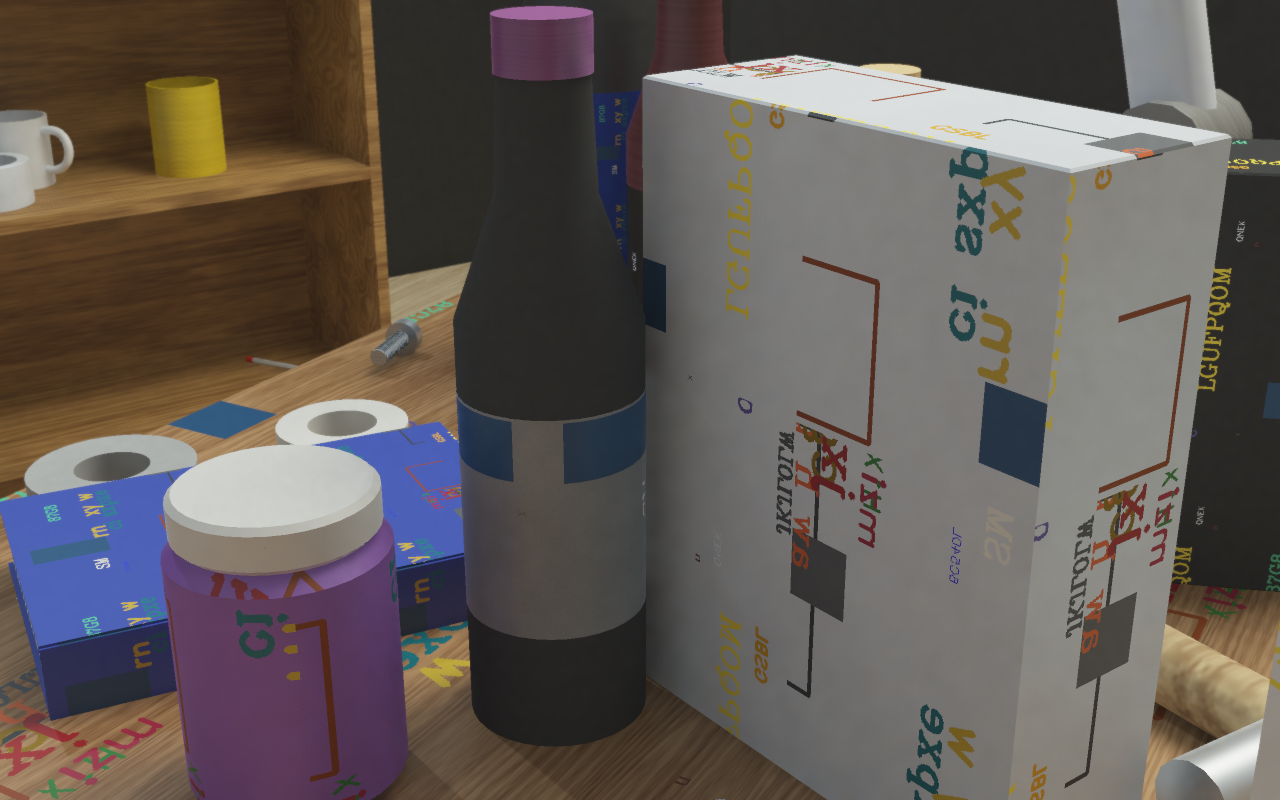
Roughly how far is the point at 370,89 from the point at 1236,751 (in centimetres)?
160.7

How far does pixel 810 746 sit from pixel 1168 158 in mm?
210

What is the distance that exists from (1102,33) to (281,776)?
87.0 centimetres

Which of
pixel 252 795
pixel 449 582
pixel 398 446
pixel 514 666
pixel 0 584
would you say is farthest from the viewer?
pixel 398 446

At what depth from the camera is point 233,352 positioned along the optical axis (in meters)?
2.143

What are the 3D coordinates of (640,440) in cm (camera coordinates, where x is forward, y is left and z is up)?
(49.1, 0.0, -1.3)

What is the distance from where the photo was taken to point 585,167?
1.507ft

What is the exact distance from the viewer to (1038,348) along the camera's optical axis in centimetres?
37.3

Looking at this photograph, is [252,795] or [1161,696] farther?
[1161,696]

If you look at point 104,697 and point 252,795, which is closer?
point 252,795

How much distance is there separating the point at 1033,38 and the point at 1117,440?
2.637 ft

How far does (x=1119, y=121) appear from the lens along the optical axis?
0.405m

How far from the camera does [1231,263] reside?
0.562m

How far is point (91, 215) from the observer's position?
1.750 meters

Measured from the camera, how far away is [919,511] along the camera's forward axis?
0.418m

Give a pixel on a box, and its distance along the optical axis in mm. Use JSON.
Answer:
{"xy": [918, 422], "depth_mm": 411}

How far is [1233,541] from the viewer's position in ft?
1.969

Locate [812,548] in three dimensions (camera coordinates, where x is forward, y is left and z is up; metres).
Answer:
(0.458, -0.051, -0.044)

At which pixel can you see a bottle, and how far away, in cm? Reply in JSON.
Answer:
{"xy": [551, 410], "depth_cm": 46.6}
